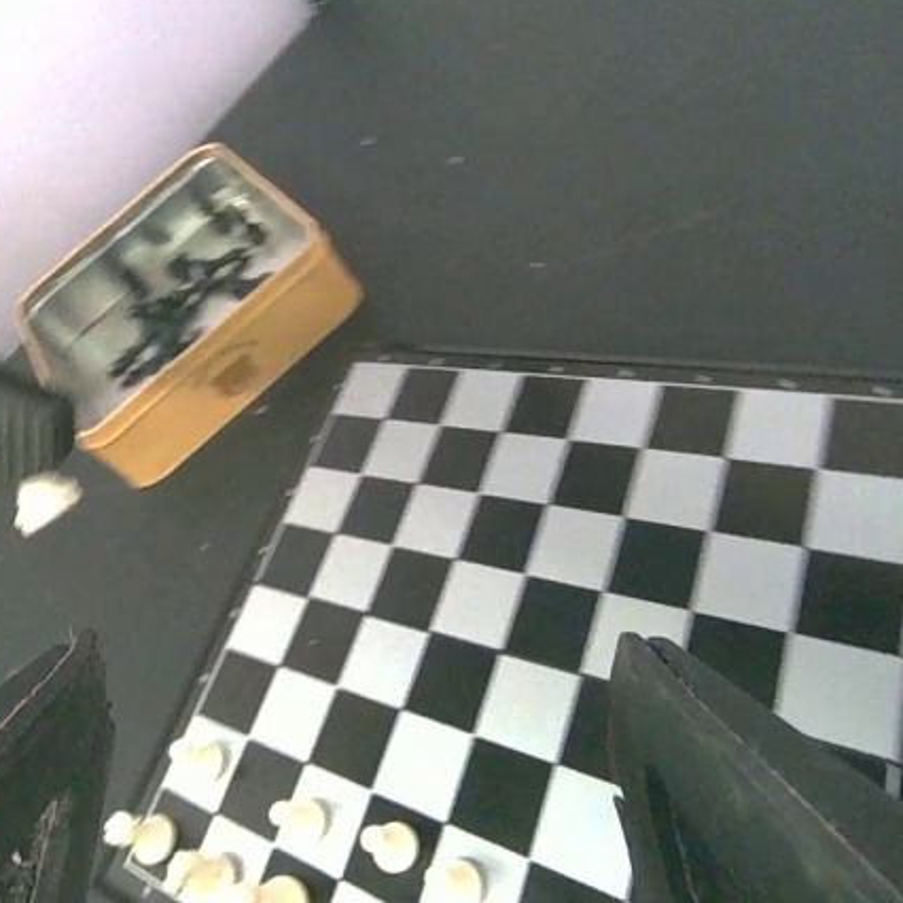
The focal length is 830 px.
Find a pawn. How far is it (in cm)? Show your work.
Location: (393, 844)
Edge pixels: (363, 847), (418, 847)
Apparent size = 418 - 363 = 55 px
Real size ~ 2.0 cm
Distance = focal length * real size / apparent size = 830 * 2.0 / 55 = 30.2 cm
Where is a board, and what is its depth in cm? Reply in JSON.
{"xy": [497, 516], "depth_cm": 35.1}
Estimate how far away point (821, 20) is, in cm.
44.9
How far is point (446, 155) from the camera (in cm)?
53.9
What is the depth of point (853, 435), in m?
0.300
